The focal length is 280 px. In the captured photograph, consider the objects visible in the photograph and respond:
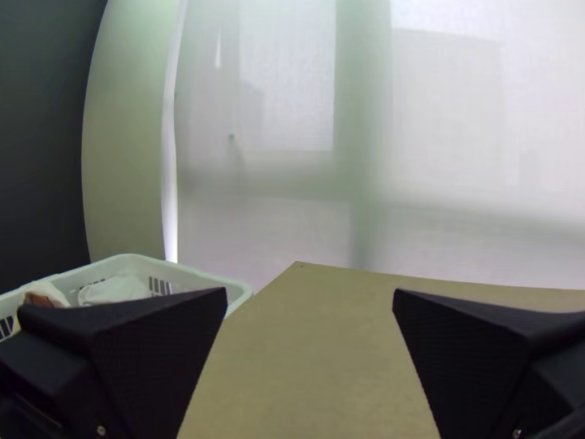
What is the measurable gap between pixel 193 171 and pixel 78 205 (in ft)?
2.181

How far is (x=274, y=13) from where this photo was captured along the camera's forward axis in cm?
57.1

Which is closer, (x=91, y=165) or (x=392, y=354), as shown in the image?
(x=392, y=354)

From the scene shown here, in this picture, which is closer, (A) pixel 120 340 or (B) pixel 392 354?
(A) pixel 120 340

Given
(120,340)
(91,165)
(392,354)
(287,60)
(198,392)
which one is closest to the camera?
(120,340)

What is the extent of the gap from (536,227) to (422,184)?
0.969ft

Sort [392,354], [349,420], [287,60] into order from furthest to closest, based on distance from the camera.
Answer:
[287,60]
[392,354]
[349,420]

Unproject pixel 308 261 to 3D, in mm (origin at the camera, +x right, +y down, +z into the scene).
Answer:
(37, 99, 657)

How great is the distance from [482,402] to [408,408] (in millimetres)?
212

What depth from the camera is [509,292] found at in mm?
412

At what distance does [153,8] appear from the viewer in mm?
676

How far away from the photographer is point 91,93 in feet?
2.734

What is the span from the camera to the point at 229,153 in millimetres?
676

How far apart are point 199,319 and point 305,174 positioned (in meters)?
0.558

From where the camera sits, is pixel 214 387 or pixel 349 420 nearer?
pixel 349 420

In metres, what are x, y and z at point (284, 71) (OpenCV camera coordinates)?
(-0.022, -0.346, 0.593)

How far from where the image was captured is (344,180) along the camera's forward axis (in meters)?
0.596

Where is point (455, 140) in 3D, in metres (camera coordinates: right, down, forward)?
(0.336, -0.168, 0.497)

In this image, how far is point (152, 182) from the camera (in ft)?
2.542

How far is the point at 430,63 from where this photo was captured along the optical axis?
1.583ft

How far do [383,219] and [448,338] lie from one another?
21.18 inches

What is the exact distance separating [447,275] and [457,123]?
330 mm

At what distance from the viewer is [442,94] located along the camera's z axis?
19.21 inches
